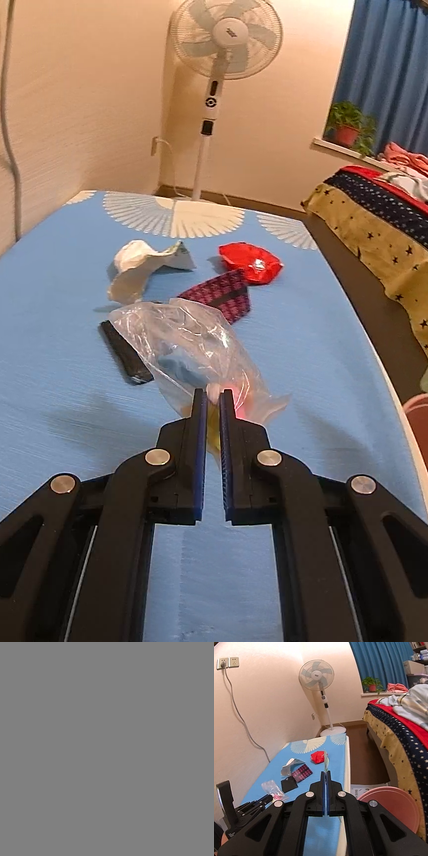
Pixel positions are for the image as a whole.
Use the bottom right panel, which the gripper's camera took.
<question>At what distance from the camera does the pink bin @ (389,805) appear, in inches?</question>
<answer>11.3 inches</answer>
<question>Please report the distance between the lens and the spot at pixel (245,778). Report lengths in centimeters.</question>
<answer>39.4 centimeters</answer>
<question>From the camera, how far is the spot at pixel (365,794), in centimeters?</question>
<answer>29.8 centimeters</answer>
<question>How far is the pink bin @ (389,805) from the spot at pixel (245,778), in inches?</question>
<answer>26.4 inches</answer>
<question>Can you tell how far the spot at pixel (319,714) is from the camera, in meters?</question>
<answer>1.606 meters</answer>
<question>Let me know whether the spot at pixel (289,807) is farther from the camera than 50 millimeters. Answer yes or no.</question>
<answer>yes</answer>
